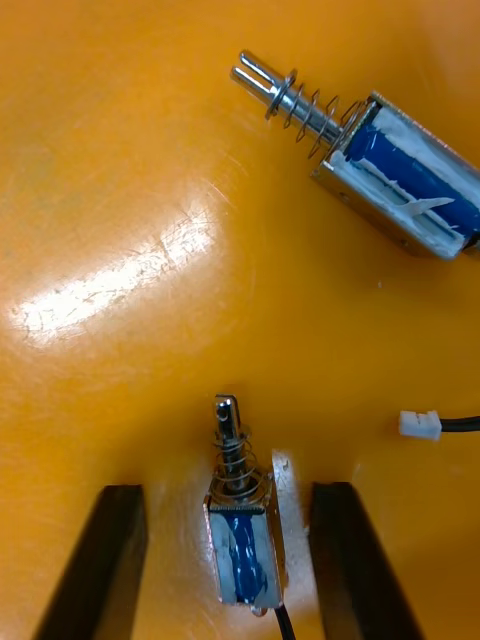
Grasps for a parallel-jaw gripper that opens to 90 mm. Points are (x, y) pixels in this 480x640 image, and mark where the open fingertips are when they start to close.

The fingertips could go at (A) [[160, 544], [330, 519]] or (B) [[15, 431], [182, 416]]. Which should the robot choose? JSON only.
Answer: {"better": "A", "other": "misses"}

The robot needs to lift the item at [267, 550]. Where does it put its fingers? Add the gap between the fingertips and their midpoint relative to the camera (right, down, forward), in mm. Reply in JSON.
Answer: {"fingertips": [[162, 498], [314, 480]], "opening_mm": 38, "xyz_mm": [2, 45, 98]}

